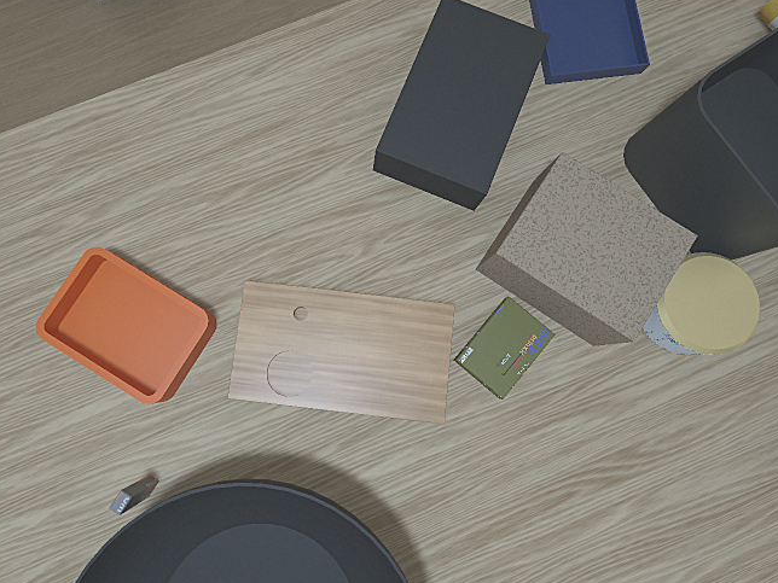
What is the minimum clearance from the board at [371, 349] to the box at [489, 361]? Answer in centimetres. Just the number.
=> 0.4
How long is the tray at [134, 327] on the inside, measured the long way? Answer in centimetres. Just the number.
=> 11.0
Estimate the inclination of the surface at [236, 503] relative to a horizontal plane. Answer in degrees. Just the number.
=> 39
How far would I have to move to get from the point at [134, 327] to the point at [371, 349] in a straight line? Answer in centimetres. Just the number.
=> 20.6
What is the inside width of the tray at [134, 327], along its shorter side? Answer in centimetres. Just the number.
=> 7.6
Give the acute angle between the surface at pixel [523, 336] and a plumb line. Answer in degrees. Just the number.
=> 90
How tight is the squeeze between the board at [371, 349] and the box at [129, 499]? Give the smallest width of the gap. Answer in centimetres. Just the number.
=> 9.0
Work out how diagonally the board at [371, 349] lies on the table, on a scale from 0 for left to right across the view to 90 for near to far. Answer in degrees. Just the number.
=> 6
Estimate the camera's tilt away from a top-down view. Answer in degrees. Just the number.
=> 11
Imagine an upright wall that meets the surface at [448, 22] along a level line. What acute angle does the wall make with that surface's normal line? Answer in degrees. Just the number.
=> 0
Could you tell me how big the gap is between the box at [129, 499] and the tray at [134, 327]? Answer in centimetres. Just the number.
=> 6.1
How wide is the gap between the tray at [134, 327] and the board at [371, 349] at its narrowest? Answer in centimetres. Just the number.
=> 2.1
